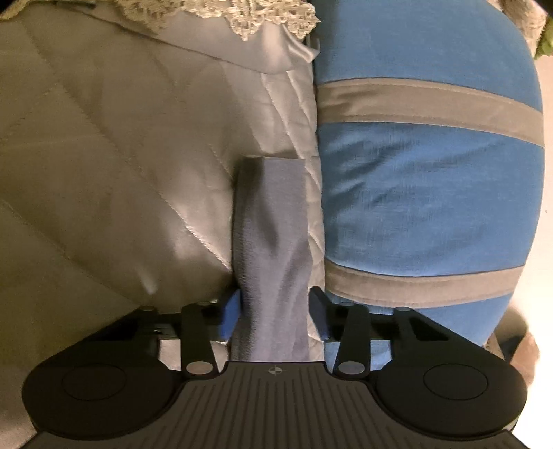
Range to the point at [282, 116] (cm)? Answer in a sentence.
The range from the camera to the point at [282, 116] is 19.4 centimetres.
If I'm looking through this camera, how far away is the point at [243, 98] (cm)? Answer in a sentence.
The point at [243, 98] has a depth from the camera of 14.9 centimetres.
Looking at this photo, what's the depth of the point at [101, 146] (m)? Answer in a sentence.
The distance from the camera to the point at [101, 146] is 0.074 metres.
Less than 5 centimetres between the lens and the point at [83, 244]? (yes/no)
no
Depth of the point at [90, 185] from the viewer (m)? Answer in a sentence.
Along the camera's viewing axis, the point at [90, 185] is 0.072 metres out.
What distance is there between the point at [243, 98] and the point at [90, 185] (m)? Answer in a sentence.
The direct distance between the point at [243, 98] and the point at [90, 185] works out to 0.112 metres.
